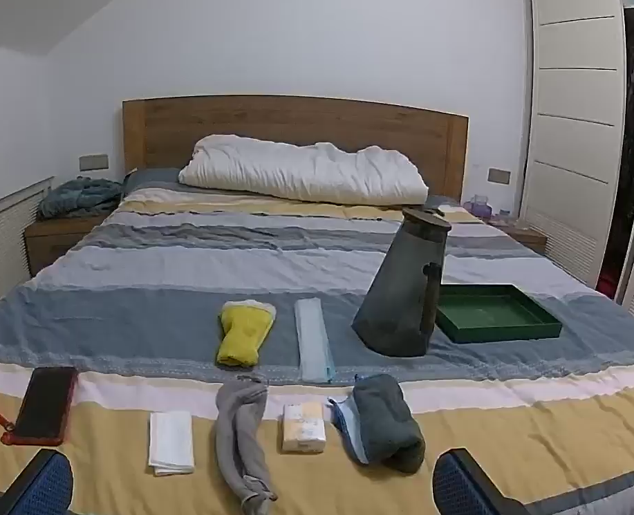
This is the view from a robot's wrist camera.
What's the depth of the folded white cloth near [171, 443] in this frame in mm?
Answer:
433 millimeters
Tell me how far into the scene the dark grey pitcher sits, measured from the camera. Report lengths in mm.
Answer:
669 millimeters
